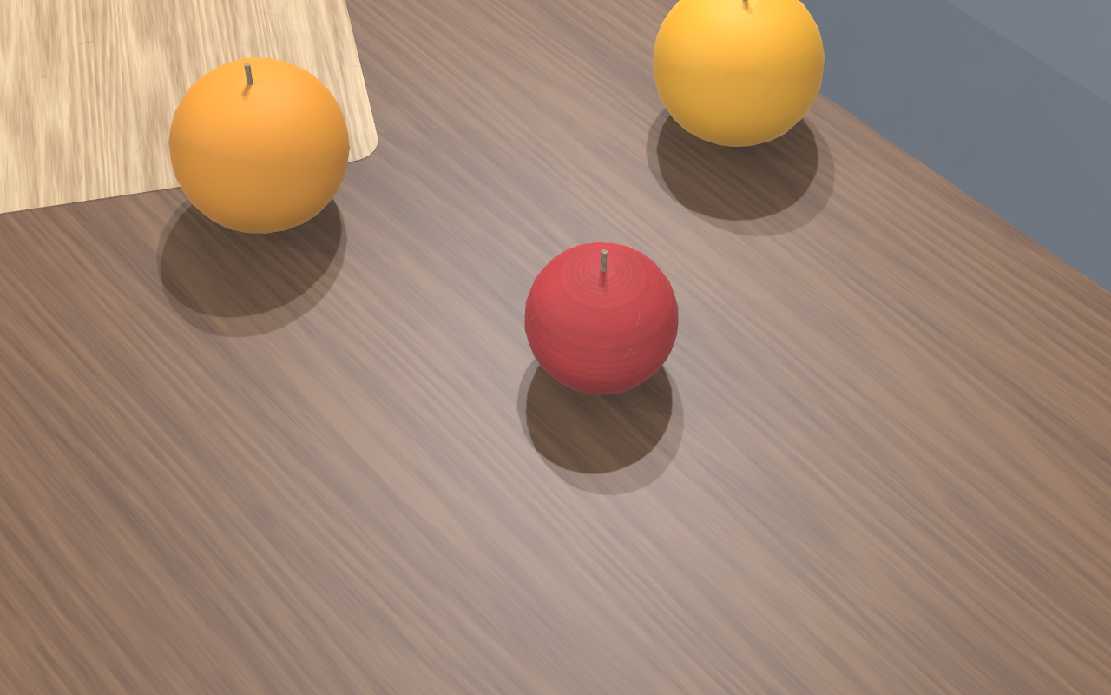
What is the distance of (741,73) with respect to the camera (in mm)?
775

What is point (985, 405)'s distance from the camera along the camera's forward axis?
728mm

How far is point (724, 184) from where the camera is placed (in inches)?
31.92

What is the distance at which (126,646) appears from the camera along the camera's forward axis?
25.61 inches

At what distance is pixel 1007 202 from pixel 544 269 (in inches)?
25.42

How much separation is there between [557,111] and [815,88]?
0.123m

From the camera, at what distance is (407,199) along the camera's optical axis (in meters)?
0.803

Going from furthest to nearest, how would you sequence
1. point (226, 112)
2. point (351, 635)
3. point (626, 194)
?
1. point (626, 194)
2. point (226, 112)
3. point (351, 635)

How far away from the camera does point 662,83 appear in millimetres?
800

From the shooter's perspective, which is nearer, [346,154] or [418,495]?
[418,495]

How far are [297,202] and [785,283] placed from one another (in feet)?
0.692

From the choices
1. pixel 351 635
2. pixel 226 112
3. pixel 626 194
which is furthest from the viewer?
pixel 626 194

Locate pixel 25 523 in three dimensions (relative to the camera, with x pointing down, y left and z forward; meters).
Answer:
(0.067, 0.203, 0.686)

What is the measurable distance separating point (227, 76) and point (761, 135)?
0.771 feet

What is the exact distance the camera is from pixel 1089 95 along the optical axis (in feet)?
3.783

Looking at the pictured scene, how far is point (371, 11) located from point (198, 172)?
0.182m

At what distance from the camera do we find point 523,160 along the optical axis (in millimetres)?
820

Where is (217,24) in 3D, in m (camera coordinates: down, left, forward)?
(-0.159, 0.167, 0.881)

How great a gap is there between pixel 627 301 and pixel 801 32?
0.565ft

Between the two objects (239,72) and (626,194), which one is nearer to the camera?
(239,72)

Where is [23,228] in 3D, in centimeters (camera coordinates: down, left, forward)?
(-5.2, 23.4, 78.9)

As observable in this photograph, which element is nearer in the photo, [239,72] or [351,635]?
[351,635]

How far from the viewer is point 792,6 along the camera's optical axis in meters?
0.790
